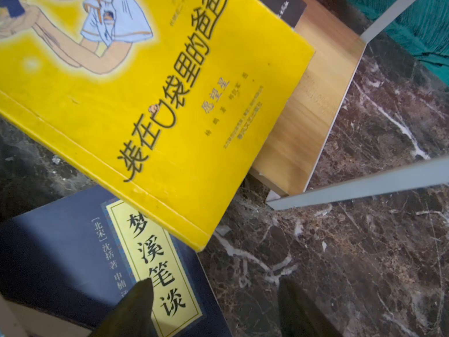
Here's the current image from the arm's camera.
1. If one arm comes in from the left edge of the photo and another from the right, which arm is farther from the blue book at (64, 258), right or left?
right
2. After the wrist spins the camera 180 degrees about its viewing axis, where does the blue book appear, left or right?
right
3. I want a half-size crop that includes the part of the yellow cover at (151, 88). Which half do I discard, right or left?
right
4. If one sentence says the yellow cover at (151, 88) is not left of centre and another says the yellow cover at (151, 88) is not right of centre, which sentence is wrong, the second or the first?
the first
